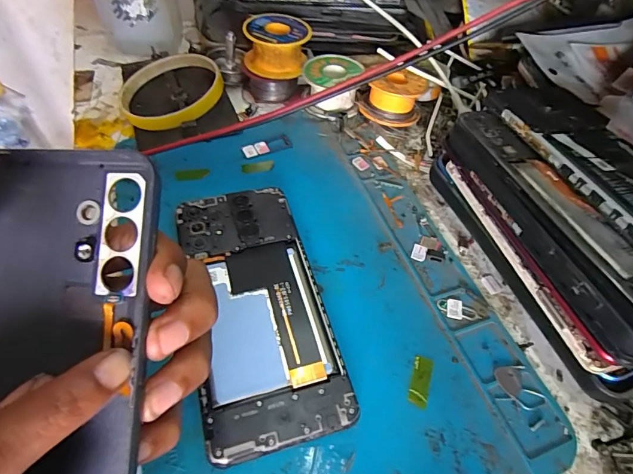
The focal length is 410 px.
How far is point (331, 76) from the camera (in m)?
0.340
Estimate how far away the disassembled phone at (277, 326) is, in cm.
23.3
